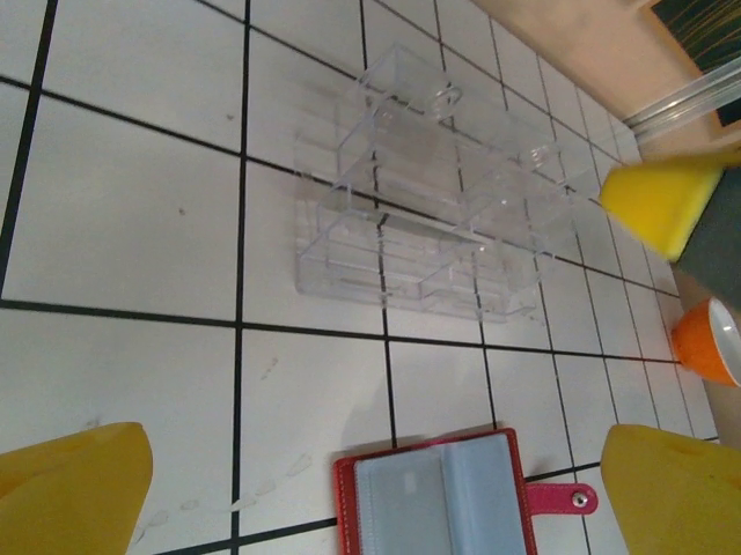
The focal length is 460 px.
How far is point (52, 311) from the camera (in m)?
0.185
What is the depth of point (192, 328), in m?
0.219
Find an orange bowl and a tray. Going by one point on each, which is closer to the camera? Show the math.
Orange bowl: pixel (712, 340), depth: about 55.4 cm
Tray: pixel (382, 213), depth: about 32.0 cm
Compare the depths: 32.0 < 55.4
Closer to the camera: tray
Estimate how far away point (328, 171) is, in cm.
30.4
